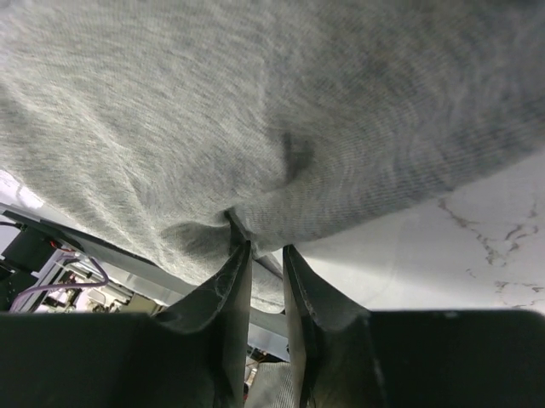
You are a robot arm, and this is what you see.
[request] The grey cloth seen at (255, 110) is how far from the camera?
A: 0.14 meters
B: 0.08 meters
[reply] B
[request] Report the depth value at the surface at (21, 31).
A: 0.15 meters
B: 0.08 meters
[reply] B
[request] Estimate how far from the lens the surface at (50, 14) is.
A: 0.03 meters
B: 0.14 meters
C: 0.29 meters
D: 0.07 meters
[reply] D
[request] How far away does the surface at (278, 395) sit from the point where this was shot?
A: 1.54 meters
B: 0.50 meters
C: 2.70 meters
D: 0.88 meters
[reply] D
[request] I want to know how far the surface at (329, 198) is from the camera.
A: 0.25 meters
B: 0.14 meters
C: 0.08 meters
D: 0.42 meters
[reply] C
